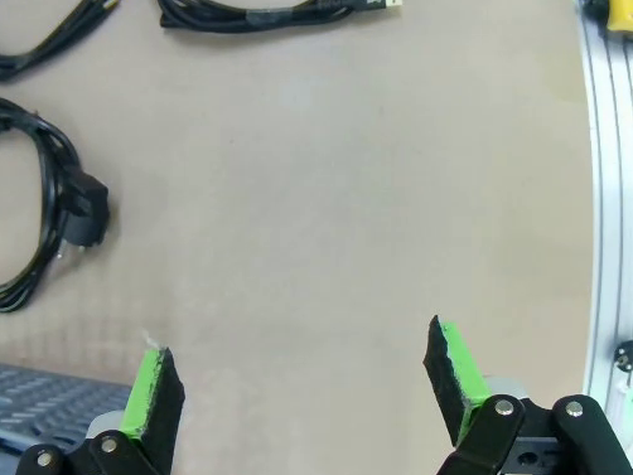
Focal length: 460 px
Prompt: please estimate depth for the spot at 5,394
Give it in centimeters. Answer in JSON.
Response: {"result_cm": 22.0}

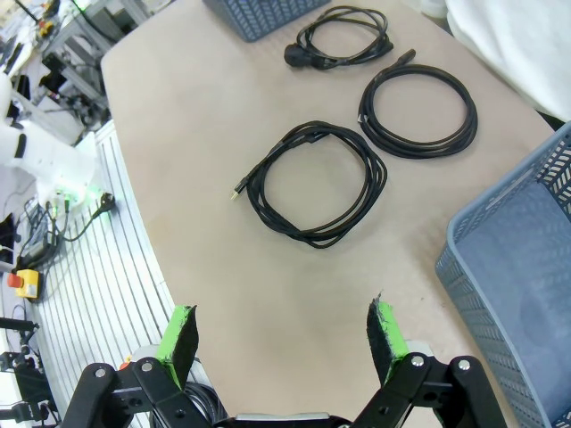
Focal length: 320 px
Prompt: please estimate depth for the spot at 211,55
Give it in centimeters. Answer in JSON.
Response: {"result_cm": 55.8}

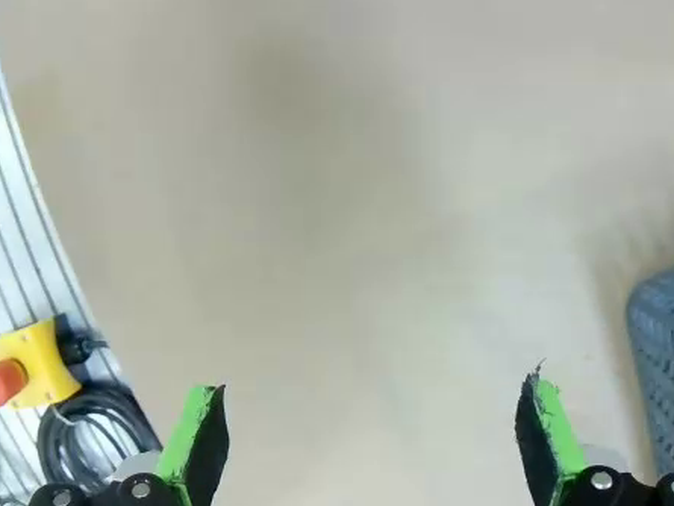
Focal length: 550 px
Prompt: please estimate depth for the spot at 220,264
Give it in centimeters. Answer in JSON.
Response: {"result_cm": 31.7}

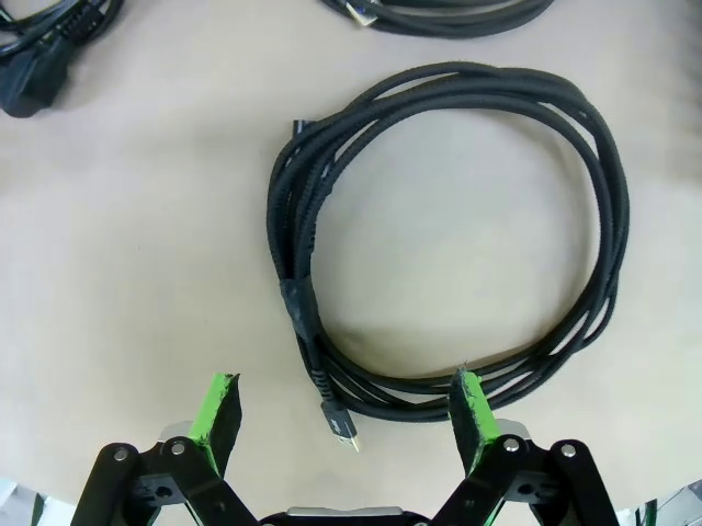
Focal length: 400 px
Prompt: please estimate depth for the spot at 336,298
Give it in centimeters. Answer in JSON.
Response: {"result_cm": 18.4}

